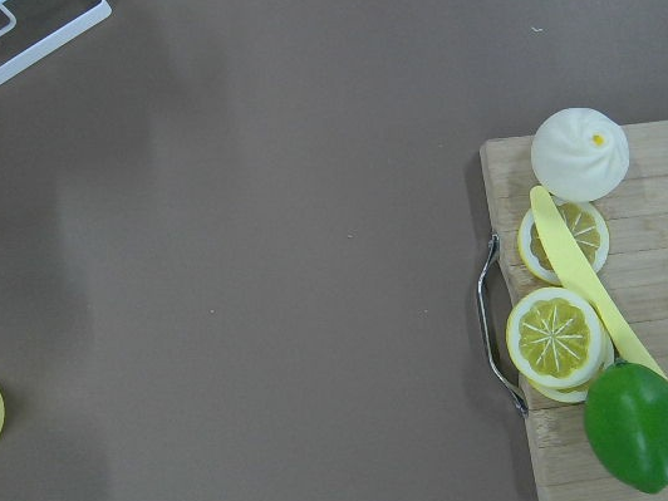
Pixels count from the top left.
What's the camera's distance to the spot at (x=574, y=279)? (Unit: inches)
The spot at (x=574, y=279) lies at roughly 14.0 in from the camera.
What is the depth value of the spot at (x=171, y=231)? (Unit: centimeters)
The distance between the lens and the spot at (x=171, y=231) is 38.1 cm.
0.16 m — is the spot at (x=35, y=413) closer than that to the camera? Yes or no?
No.
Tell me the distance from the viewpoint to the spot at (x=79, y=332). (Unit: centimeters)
The spot at (x=79, y=332) appears at a camera distance of 36.9 cm.
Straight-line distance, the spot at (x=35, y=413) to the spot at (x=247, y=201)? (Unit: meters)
The Euclidean distance from the spot at (x=35, y=413) to the spot at (x=247, y=201) measures 0.183 m.
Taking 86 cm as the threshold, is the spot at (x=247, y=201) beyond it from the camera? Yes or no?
No.
